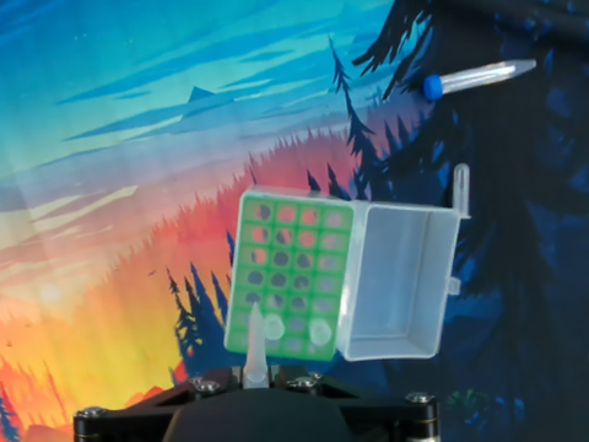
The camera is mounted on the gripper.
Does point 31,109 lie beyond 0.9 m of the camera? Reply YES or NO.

NO

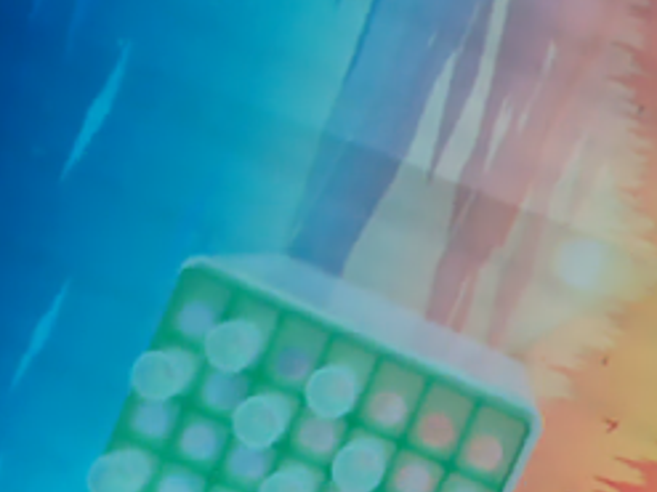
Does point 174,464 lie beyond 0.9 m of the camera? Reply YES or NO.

NO

